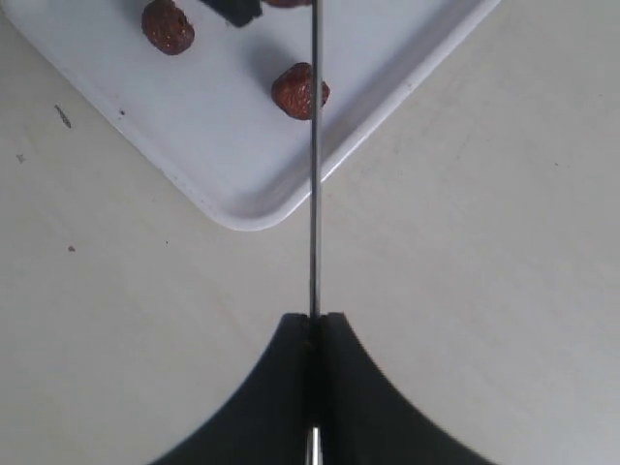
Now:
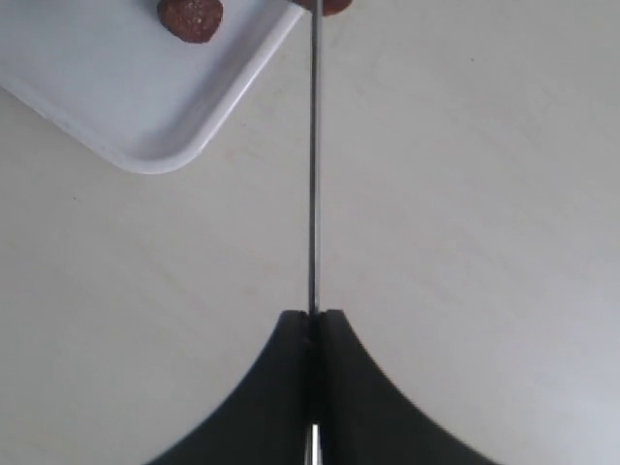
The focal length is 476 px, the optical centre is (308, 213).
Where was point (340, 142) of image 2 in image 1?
[418, 225]
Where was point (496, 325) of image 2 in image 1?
[554, 430]
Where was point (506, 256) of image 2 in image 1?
[572, 360]
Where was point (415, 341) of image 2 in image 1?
[468, 432]
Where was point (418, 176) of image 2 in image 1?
[491, 268]
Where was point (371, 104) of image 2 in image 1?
[453, 193]
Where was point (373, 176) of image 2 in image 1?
[446, 261]
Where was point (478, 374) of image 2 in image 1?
out of view
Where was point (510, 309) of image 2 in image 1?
[570, 415]
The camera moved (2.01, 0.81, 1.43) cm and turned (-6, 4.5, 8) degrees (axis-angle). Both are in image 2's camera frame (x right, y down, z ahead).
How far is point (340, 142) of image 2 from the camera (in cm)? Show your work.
Same point in image 1: (418, 225)
Lens distortion: small
With the camera's turn undone = (418, 225) rotated by (6, -4.5, -8) degrees = (377, 163)
Shift in x = 377 − 340 = 37 px
Pixels from centre = 377 − 308 = 69 px
Depth = (focal length × move right − pixels from centre × move ahead) ÷ shift = (476 × 2.01 − 69 × 1.43) ÷ 37 = (956.76 − 98.67) ÷ 37 = 858.09 ÷ 37 = 23.2 cm
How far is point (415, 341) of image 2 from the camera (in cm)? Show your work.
Same point in image 1: (468, 432)
Lens distortion: small
With the camera's turn undone = (468, 432) rotated by (6, -4.5, -8) degrees = (446, 350)
Shift in x = 446 − 415 = 31 px
Pixels from centre = 446 − 308 = 138 px
Depth = (focal length × move right − pixels from centre × move ahead) ÷ shift = (476 × 2.01 − 138 × 1.43) ÷ 31 = (956.76 − 197.34) ÷ 31 = 759.42 ÷ 31 = 24.5 cm
